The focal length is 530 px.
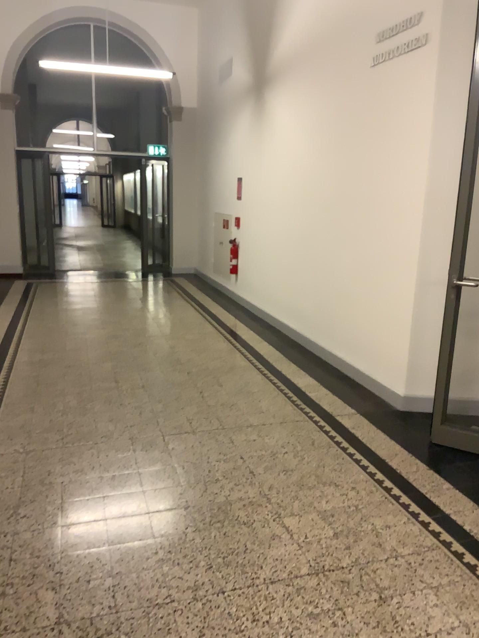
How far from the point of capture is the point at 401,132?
3781 millimetres

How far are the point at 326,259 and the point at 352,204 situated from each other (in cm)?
64

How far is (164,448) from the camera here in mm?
3193

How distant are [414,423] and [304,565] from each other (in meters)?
1.74

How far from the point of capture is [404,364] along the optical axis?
3.87 meters

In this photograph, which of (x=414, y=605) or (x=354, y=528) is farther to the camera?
(x=354, y=528)

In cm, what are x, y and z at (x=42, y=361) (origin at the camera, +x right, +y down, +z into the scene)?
(-174, 44, 472)

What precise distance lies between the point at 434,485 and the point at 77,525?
1837 millimetres

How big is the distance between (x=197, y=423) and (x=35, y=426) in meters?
1.05

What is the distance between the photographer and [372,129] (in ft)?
13.6

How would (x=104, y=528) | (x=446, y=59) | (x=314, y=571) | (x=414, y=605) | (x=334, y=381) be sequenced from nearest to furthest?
(x=414, y=605)
(x=314, y=571)
(x=104, y=528)
(x=446, y=59)
(x=334, y=381)

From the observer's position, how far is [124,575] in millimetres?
2127

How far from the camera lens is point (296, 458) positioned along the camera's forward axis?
3.13 metres

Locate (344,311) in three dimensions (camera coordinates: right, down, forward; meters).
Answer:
(0.93, 0.00, 4.70)

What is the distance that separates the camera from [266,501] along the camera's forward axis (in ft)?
8.81

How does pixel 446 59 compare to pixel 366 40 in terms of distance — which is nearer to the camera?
pixel 446 59

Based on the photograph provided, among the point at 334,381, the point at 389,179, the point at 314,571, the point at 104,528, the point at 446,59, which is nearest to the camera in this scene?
the point at 314,571

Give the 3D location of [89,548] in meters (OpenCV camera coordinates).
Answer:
(-0.64, 1.02, 2.29)

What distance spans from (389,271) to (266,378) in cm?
132

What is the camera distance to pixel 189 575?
2.14 meters

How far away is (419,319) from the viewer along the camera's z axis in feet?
12.4

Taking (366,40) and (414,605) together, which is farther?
(366,40)

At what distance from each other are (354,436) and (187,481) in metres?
1.19
